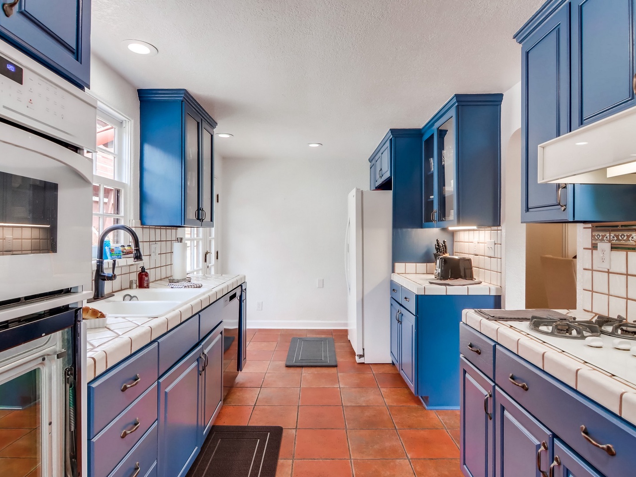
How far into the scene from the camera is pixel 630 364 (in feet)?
3.34

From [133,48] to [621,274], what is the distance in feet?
8.78

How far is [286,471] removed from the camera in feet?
6.45

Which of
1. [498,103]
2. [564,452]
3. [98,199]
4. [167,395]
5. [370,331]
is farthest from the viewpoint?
[370,331]

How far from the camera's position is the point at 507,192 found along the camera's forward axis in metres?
2.56

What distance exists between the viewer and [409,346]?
2.84 m

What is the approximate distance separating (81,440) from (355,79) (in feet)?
7.68

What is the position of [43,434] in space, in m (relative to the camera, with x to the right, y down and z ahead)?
(-0.64, 0.45, 0.82)

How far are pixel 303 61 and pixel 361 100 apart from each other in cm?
75

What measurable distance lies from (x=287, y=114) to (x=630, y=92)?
240cm

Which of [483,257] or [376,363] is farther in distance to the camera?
[376,363]

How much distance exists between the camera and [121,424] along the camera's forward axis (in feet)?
3.88

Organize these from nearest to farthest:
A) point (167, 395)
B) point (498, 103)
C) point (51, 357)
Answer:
1. point (51, 357)
2. point (167, 395)
3. point (498, 103)

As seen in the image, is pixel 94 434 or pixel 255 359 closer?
pixel 94 434

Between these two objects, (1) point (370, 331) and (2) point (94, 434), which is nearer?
(2) point (94, 434)

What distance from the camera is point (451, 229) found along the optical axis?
3.49 metres

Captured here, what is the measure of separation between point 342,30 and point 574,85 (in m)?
1.09

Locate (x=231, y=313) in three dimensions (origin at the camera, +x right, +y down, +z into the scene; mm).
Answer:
(-667, 578, 2714)

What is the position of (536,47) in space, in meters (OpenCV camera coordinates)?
(1.01, -0.88, 1.64)

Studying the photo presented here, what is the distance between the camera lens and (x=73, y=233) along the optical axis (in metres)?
0.87

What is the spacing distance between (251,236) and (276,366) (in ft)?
6.52

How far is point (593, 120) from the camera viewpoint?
1.31m

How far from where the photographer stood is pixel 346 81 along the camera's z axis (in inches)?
95.0
